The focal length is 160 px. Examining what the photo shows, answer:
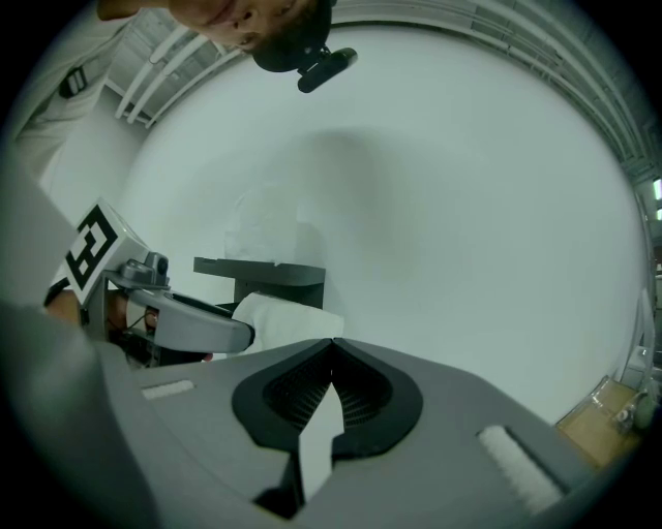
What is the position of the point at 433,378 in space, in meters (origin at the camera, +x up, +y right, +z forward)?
(-0.053, 0.045, 0.053)

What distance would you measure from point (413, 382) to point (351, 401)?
54 mm

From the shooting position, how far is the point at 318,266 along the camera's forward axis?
0.23 meters

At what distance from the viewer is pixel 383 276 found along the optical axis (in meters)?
0.21

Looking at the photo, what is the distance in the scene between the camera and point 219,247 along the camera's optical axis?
0.27 meters

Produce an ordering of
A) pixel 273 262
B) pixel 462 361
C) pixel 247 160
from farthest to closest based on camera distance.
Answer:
pixel 247 160, pixel 462 361, pixel 273 262

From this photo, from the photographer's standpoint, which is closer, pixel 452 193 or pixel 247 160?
pixel 452 193

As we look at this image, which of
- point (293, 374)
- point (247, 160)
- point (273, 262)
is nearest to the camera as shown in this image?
point (293, 374)

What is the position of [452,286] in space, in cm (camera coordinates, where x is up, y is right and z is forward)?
(-3.6, 16.8, 18.7)

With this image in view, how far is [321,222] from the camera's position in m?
0.23

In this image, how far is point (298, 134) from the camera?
262mm

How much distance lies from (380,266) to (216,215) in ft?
1.11

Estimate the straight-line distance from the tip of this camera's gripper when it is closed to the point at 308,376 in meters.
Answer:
0.03

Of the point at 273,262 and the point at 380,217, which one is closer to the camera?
the point at 273,262

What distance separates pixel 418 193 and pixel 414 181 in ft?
0.07

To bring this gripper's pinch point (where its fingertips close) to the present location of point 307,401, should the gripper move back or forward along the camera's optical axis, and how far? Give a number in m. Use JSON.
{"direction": "back", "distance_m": 0.030}

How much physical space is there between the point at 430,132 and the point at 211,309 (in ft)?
1.43

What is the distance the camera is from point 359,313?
211 mm

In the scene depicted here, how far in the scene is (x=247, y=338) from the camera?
11.9 centimetres

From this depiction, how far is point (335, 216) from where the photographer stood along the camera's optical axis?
0.23 meters

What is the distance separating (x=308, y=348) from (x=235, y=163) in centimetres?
40.1

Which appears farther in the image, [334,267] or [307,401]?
[334,267]

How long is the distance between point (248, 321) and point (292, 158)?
0.922ft

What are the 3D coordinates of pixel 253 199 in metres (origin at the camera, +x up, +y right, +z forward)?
(0.073, -0.093, 0.166)

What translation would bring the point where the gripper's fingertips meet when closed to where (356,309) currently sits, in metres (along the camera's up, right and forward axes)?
(-0.014, 0.040, 0.106)

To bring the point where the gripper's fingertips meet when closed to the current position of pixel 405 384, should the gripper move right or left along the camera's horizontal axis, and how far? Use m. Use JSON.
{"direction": "right", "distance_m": 0.038}

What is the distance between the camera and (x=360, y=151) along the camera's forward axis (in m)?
0.23
